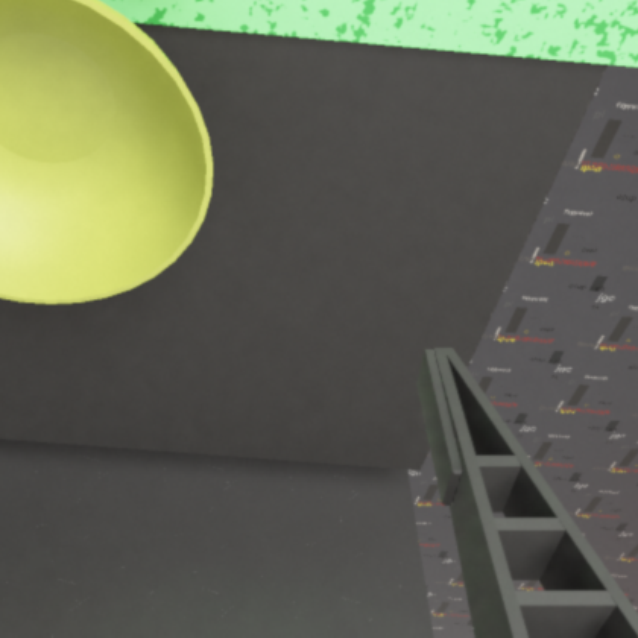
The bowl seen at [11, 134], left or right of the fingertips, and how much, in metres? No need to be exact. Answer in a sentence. Relative to the jaws, the side-to-side position of the bowl seen at [11, 134] is 0.12 metres left.
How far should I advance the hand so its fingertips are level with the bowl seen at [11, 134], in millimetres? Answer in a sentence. The approach depth from the fingertips to the bowl seen at [11, 134] is about 264 millimetres.
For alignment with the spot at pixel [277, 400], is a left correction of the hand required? no
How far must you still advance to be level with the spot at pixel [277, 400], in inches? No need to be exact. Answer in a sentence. The forward offset of the spot at pixel [277, 400] from the gripper's fingertips along the gripper's pointing direction is 11 inches.
